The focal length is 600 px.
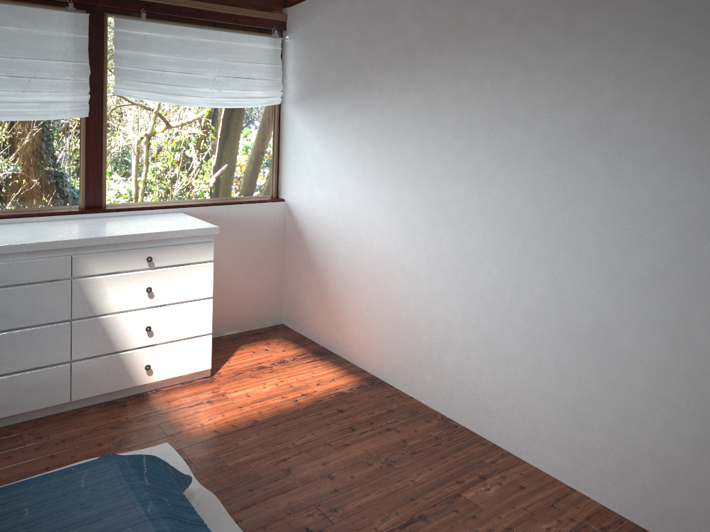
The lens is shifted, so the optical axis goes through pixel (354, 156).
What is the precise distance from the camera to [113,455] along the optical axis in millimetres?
2162

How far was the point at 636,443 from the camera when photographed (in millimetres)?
2327

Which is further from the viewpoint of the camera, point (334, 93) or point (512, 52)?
point (334, 93)

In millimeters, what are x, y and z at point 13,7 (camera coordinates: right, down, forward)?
(-1868, -813, 3310)

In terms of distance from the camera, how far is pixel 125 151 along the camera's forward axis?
12.5ft

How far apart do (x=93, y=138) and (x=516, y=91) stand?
98.7 inches

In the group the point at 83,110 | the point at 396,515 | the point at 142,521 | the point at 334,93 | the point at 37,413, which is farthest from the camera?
the point at 334,93

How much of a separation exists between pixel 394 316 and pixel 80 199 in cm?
200

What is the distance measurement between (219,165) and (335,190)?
0.88 m

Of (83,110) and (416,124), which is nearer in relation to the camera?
(416,124)

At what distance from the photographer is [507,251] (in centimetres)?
281

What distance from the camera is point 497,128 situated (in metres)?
2.85

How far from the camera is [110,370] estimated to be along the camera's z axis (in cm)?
313

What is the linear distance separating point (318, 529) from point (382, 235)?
1613mm

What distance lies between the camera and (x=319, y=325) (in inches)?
160

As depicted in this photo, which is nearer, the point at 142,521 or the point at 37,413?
the point at 142,521

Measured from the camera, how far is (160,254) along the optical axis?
3.25 metres

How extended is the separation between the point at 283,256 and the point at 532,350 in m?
2.16

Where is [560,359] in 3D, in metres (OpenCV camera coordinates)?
(0.88, 0.87, 2.59)

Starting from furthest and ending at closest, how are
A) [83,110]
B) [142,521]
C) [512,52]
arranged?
[83,110]
[512,52]
[142,521]

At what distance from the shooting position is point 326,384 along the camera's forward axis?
346 centimetres

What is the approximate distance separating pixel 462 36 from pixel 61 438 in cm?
269

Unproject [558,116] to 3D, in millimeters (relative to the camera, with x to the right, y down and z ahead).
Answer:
(871, -170, 2588)
